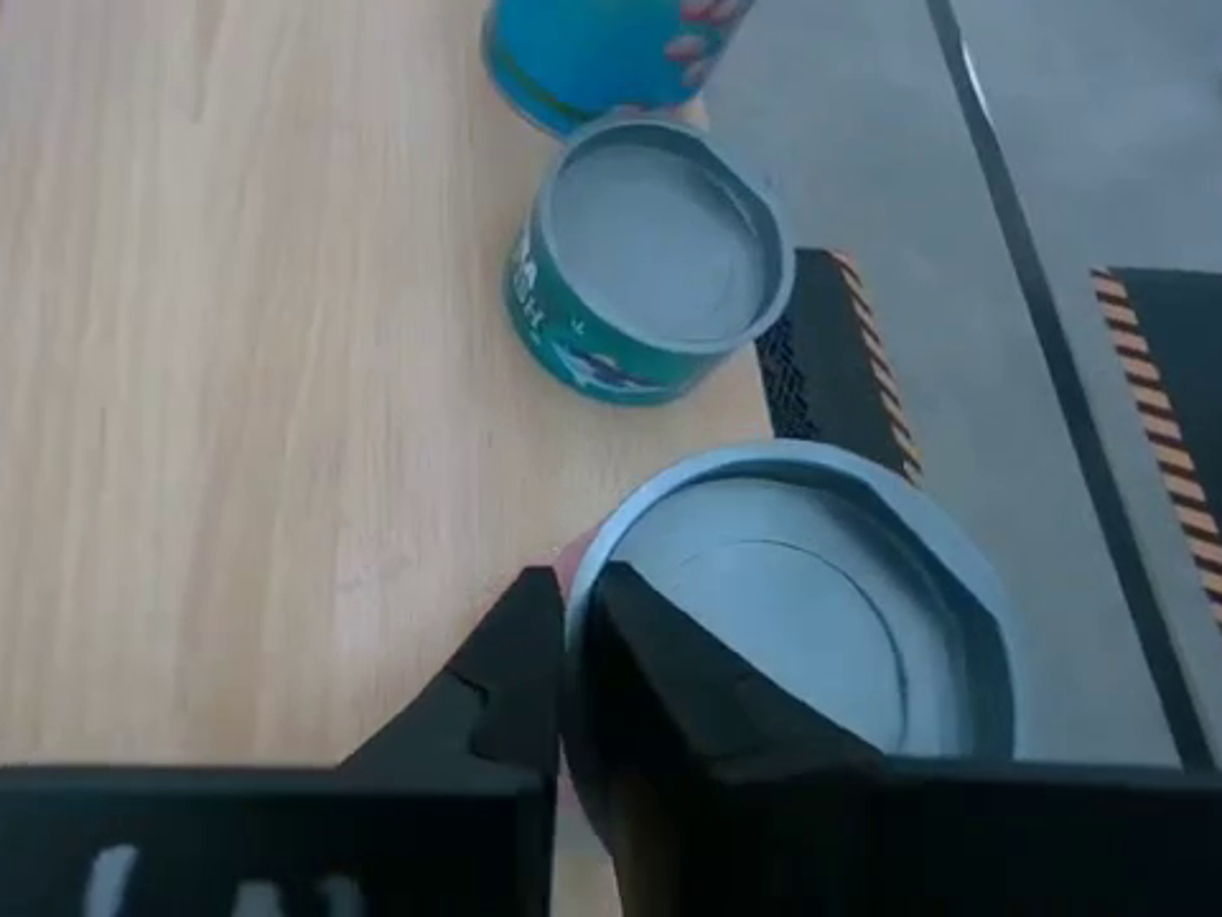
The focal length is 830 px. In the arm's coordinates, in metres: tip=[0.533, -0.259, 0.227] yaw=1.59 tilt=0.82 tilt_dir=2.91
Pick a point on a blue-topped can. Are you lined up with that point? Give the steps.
Blue-topped can: pixel (591, 59)
Where the gripper would land if it went straight down: (450, 693)
Offset right in the image ≈ 0.025 m
Offset up in the image ≈ 0.153 m
Image right, in the arm's axes = (cos(yaw), sin(yaw)) = (cos(1.59), sin(1.59)) = (-0.019, 1.000)
Image up, in the arm's axes = (-sin(yaw), cos(yaw)) = (-1.000, -0.019)
Move = offset right × image right + offset up × image up = 0.025 × (-0.019, 1.000) + 0.153 × (-1.000, -0.019) = (-0.153, 0.022) m
Target = tip + move = (0.533, -0.259) + (-0.153, 0.022) = (0.380, -0.237) m
Distance to move = √((-0.153)² + 0.022²) = 0.155 m
Lined up (within 0.02 m)? 0.155 ≥ 0.02, so no
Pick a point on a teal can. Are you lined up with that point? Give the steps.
Teal can: pixel (647, 268)
Where the gripper would land if it went straight down: (450, 693)
Offset right in the image ≈ 0.037 m
Offset up in the image ≈ 0.091 m
Image right, in the arm's axes = (cos(yaw), sin(yaw)) = (cos(1.59), sin(1.59)) = (-0.019, 1.000)
Image up, in the arm's axes = (-sin(yaw), cos(yaw)) = (-1.000, -0.019)
Move = offset right × image right + offset up × image up = 0.037 × (-0.019, 1.000) + 0.091 × (-1.000, -0.019) = (-0.092, 0.035) m
Target = tip + move = (0.533, -0.259) + (-0.092, 0.035) = (0.441, -0.224) m
Distance to move = √((-0.092)² + 0.035²) = 0.098 m
Lined up (within 0.02 m)? 0.098 ≥ 0.02, so no
